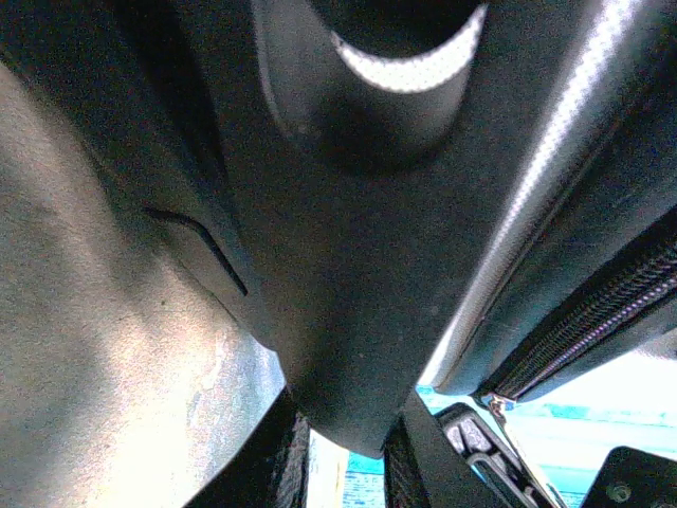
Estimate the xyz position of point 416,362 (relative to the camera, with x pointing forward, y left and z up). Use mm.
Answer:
(61, -11, -16)

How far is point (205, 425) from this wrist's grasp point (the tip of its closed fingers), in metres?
0.054

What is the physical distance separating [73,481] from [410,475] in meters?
0.061

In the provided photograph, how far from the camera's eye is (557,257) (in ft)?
0.243

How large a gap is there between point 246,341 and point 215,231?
0.083 meters

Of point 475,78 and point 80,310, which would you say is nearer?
point 475,78

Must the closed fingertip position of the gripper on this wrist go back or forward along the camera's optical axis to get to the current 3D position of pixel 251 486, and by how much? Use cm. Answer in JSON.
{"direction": "back", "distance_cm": 4.2}

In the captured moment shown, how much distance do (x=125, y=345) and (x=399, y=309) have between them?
2.46 inches

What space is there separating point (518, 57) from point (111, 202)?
7.4 cm

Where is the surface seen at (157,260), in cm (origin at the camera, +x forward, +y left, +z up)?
(9.5, 4.2, -0.1)

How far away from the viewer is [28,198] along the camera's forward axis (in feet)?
0.201

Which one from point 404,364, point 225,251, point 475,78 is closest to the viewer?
point 475,78

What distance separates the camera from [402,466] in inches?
2.40

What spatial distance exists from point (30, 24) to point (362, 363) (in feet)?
0.209

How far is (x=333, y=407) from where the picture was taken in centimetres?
7.2

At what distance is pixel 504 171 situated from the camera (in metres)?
0.041

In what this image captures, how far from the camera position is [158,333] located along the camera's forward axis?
97mm

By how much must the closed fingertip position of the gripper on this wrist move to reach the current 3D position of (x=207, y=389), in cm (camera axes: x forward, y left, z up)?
(2.9, 4.1, -0.8)

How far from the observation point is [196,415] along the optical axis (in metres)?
0.118

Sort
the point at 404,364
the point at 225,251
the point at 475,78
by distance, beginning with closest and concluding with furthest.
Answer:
the point at 475,78, the point at 404,364, the point at 225,251

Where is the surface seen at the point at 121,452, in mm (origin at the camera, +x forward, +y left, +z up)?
(86, 46, -42)

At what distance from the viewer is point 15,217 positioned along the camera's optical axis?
0.059 meters

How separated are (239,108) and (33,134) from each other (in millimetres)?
40

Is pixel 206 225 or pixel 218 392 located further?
pixel 218 392

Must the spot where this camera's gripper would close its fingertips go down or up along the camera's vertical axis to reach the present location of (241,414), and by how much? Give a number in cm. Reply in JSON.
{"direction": "down", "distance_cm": 2.7}

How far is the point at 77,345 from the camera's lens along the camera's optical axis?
0.238 ft
